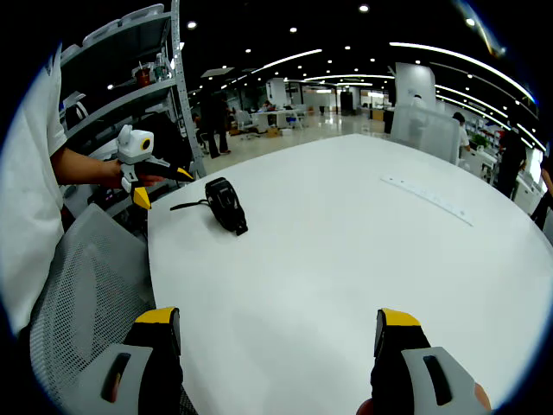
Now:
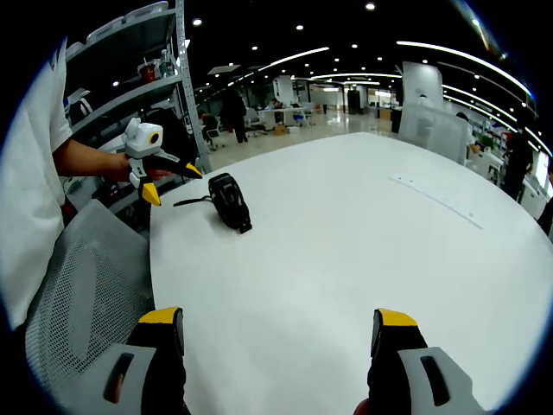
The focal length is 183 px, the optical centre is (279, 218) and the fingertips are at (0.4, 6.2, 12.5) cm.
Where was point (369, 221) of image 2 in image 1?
[361, 222]
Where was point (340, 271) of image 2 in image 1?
[334, 271]
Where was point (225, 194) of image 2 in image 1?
[221, 198]
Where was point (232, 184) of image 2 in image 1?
[228, 188]
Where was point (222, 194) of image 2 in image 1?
[219, 198]
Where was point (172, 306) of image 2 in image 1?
[169, 306]
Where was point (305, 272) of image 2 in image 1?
[300, 272]
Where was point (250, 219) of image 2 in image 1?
[246, 221]
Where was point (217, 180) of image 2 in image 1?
[214, 184]
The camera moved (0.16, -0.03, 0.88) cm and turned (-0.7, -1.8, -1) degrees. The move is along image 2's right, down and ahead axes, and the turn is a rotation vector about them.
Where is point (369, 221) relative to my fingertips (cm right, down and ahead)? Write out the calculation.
Same point in image 1: (361, 222)
Lens distortion: small
Without the rotation = (361, 222) rotated by (0.7, 1.8, 1) degrees = (368, 221)
Shift in x = 368 − 369 = -1 px, too small to triangulate
Estimated depth ≈ 28.1 cm
Right of the camera ≈ 15.1 cm
Down from the camera ≈ 0.5 cm
Offset = (right, down, depth) − fingertips = (15.1, 0.5, 28.1) − (0.4, 6.2, 12.5) = (14.7, -5.7, 15.6) cm
Is that point where the fingertips would close? no
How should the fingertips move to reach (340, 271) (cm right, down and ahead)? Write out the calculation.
Same point in image 1: (334, 271)
Lens distortion: small
Without the rotation = (334, 271) rotated by (0.7, 1.8, 1) degrees = (339, 270)
Shift in x = 339 − 340 = -1 px, too small to triangulate
Estimated depth ≈ 21.6 cm
Right of the camera ≈ 7.7 cm
Down from the camera ≈ 6.7 cm
Offset = (right, down, depth) − fingertips = (7.7, 6.7, 21.6) − (0.4, 6.2, 12.5) = (7.3, 0.5, 9.1) cm
Is that point where the fingertips would close? no
